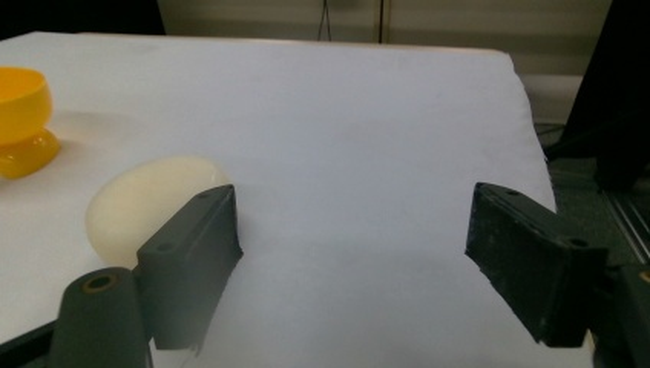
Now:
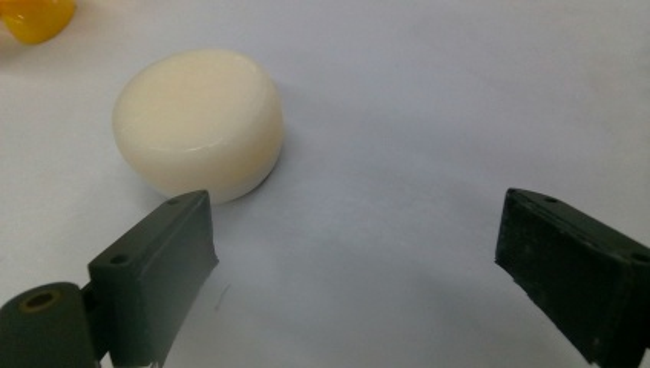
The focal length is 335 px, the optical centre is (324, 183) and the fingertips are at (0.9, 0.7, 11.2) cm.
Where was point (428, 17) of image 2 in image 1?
[353, 124]
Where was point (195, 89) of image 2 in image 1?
[161, 184]
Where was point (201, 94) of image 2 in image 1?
[166, 186]
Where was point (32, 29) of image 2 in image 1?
[19, 166]
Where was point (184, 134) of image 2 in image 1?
[151, 216]
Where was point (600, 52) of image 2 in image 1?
[488, 134]
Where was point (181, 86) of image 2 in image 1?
[149, 183]
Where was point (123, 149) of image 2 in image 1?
[94, 237]
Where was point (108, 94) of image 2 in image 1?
[82, 208]
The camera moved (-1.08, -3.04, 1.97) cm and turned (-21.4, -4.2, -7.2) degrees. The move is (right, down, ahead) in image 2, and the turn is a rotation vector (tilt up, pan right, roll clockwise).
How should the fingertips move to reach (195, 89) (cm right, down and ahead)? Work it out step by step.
Match in image 1: (161, 184)
Lens distortion: small
With the camera's turn undone = (161, 184) rotated by (21.4, 4.2, 7.2) degrees = (188, 35)
Disparity in y = 35 − 89 = -54 px
Pixels from centre = 35 − 183 = -148 px
Depth = (focal length × move down − pixels from centre × move ahead) ÷ disparity = (335 × (-3.04) − (-148) × 1.97) ÷ (-54) = (-1018.4 − (-291.56)) ÷ (-54) = -726.84 ÷ (-54) = 13.5 cm
Right of the camera = (x − centre x) × depth ÷ focal length = (195 − 324) × 13.5 ÷ 335 = -5.2 cm
Down from the camera = (y − centre y) × depth ÷ focal length = (89 − 183) × 13.5 ÷ 335 = -3.8 cm
From the fingertips = (right, down, depth) − fingertips = (-5.2, -3.8, 13.5) − (0.9, 0.7, 11.2) = (-6.1, -4.5, 2.3) cm
If I closed now, would that point be between the fingertips? no
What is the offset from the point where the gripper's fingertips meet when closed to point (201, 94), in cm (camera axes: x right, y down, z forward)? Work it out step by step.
Match in image 1: (166, 186)
Lens distortion: small
With the camera's turn undone = (166, 186) rotated by (21.4, 4.2, 7.2) degrees = (193, 37)
Disparity in y = 37 − 94 = -57 px
Pixels from centre = 37 − 183 = -146 px
Depth = (focal length × move down − pixels from centre × move ahead) ÷ disparity = (335 × (-3.04) − (-146) × 1.97) ÷ (-57) = (-1018.4 − (-287.62)) ÷ (-57) = -730.78 ÷ (-57) = 12.8 cm
Right of the camera = (x − centre x) × depth ÷ focal length = (201 − 324) × 12.8 ÷ 335 = -4.7 cm
Down from the camera = (y − centre y) × depth ÷ focal length = (94 − 183) × 12.8 ÷ 335 = -3.4 cm
From the fingertips = (right, down, depth) − fingertips = (-4.7, -3.4, 12.8) − (0.9, 0.7, 11.2) = (-5.6, -4.1, 1.6) cm
If I closed now, would that point be between the fingertips? no
